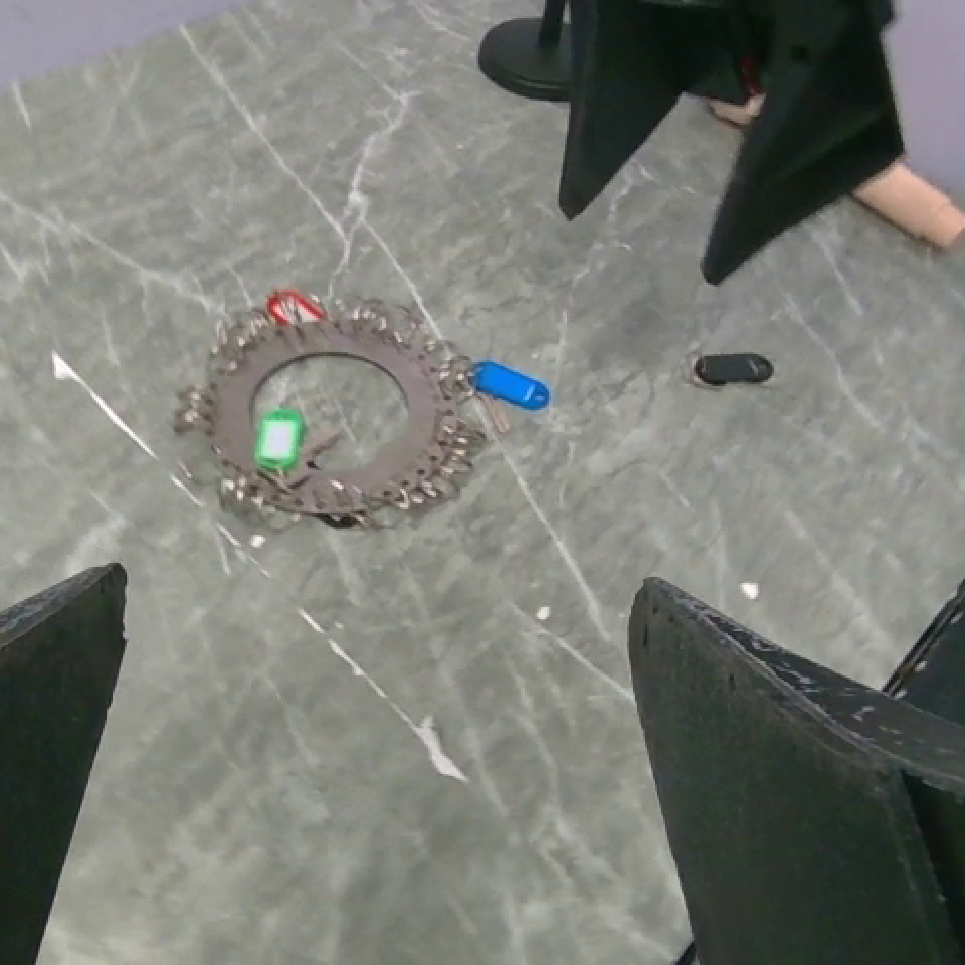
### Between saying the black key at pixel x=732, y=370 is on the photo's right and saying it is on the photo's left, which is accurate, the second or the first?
the first

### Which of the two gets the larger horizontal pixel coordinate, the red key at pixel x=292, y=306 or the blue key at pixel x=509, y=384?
the blue key

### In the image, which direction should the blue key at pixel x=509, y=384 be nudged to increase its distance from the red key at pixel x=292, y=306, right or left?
right

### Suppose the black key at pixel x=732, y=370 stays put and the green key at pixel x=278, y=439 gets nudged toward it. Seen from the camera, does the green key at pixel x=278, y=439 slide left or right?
right

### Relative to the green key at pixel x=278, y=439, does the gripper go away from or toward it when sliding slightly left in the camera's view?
toward

